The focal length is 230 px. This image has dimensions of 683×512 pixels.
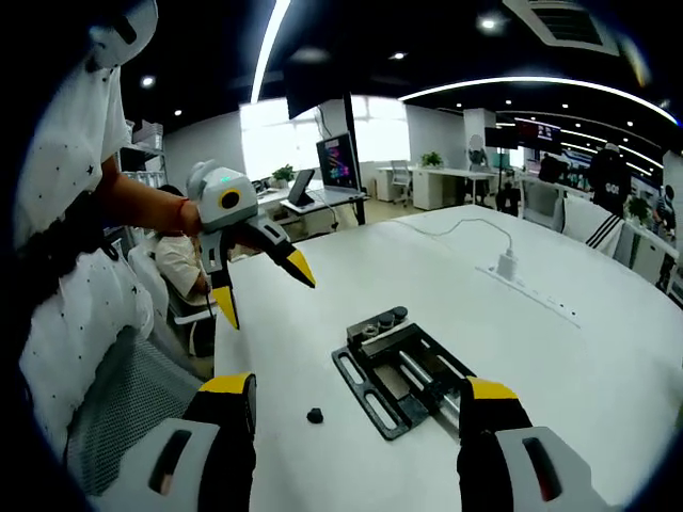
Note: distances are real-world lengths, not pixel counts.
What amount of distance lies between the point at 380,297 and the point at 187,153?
15.426ft

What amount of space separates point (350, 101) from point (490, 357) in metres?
0.992

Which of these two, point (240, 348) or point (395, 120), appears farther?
point (395, 120)

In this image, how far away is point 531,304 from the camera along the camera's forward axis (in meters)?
0.327

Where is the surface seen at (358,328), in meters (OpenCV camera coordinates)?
(0.009, 0.075, 0.286)

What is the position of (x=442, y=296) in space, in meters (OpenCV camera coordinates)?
(0.170, 0.048, 0.397)

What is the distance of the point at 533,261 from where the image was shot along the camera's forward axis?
462 millimetres

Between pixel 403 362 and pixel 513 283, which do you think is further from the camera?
pixel 513 283

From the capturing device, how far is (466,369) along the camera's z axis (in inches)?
9.43

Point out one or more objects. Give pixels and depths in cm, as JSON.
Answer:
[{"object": "stopper", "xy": [314, 414], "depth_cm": 20.8}, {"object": "vise", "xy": [401, 367], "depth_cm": 24.2}]

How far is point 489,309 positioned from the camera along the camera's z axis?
34.1cm

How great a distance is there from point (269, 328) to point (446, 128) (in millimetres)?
6233

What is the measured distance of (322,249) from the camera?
662mm

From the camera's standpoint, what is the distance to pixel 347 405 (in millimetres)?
228

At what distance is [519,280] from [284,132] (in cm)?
448.3

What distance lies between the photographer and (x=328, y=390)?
0.818ft

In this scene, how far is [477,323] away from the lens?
31.8cm

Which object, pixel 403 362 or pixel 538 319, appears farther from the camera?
pixel 538 319
